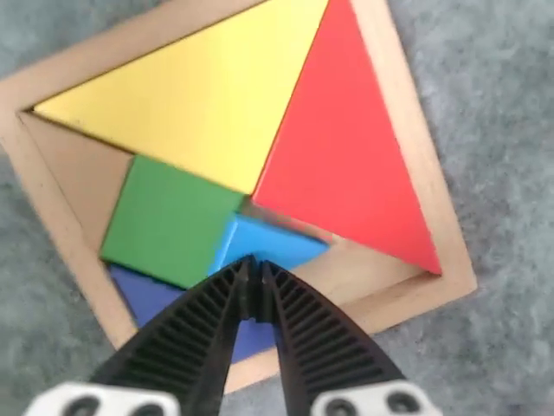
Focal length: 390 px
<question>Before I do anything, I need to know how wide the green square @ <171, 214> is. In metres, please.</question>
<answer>0.033 m</answer>
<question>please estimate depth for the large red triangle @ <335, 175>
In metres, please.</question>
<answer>0.122 m</answer>
